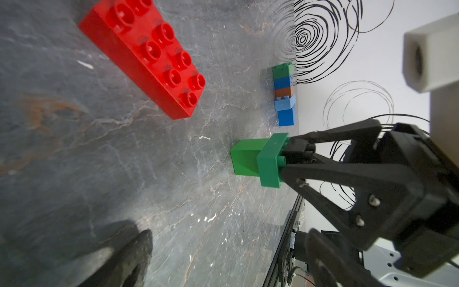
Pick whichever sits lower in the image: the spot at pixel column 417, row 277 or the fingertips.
The spot at pixel column 417, row 277.
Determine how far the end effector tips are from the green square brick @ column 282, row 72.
31.7 cm.
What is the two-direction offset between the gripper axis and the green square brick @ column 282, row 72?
Right: 11.1 cm, then up: 6.5 cm.
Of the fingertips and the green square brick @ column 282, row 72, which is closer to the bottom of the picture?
The fingertips.
